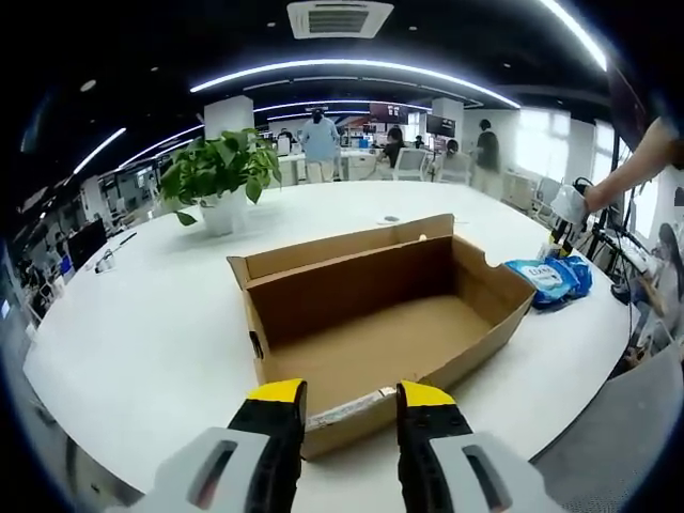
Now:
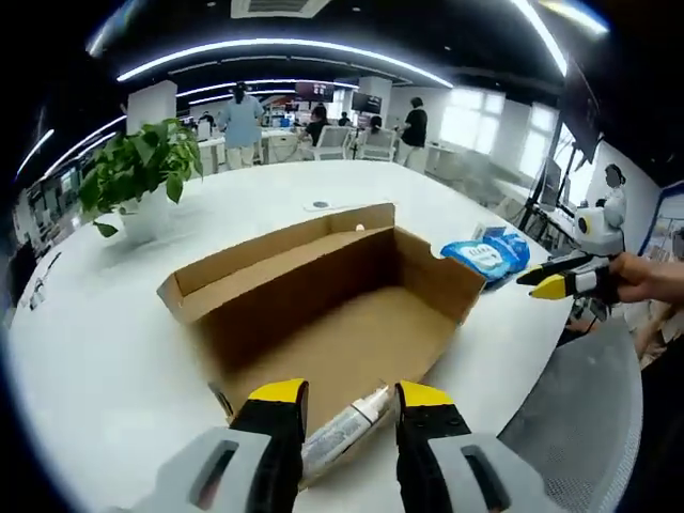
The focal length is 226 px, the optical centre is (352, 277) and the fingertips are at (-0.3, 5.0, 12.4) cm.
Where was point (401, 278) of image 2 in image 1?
[456, 288]
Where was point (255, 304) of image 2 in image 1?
[309, 287]
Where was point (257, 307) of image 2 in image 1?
[310, 290]
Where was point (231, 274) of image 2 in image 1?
[298, 266]
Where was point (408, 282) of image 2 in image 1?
[462, 292]
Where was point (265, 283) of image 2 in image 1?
[318, 268]
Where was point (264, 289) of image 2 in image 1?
[317, 273]
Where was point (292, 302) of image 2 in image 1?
[346, 292]
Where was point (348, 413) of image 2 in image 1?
[373, 397]
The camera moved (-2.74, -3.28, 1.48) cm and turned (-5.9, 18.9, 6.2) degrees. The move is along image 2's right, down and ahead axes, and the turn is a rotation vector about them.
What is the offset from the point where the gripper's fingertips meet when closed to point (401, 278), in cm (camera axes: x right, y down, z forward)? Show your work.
Match in image 1: (456, 288)
Lens distortion: too large to triangulate
Depth ≈ 34.4 cm
Right of the camera ≈ 7.6 cm
Down from the camera ≈ 0.1 cm
Offset = (right, down, depth) - fingertips = (7.6, 0.1, 34.4) - (-0.3, 5.0, 12.4) = (7.9, -4.9, 22.0) cm
Would closing now pinch that exact spot? no
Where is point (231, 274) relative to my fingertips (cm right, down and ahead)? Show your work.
Match in image 1: (298, 266)
Lens distortion: too large to triangulate
Depth ≈ 31.2 cm
Right of the camera ≈ -18.7 cm
Down from the camera ≈ -0.6 cm
Offset = (right, down, depth) - fingertips = (-18.7, -0.6, 31.2) - (-0.3, 5.0, 12.4) = (-18.4, -5.6, 18.8) cm
Would closing now pinch that exact spot? no
